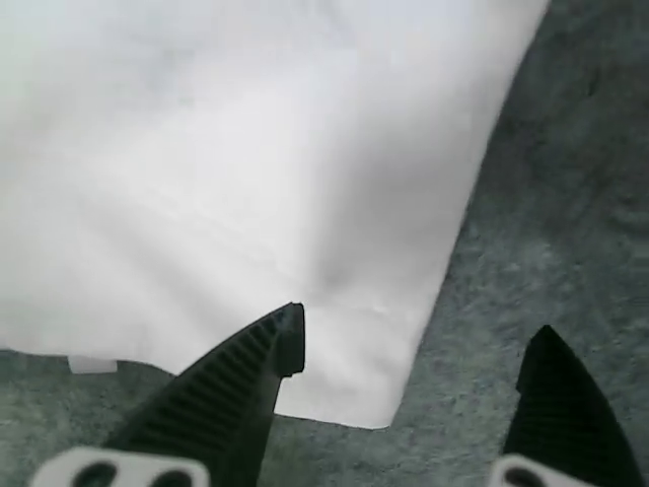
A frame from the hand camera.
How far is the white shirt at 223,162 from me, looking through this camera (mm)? 142
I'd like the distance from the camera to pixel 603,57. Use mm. 128
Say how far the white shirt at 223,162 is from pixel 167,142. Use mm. 18
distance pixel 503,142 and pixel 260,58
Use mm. 76
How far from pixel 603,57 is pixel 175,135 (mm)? 126
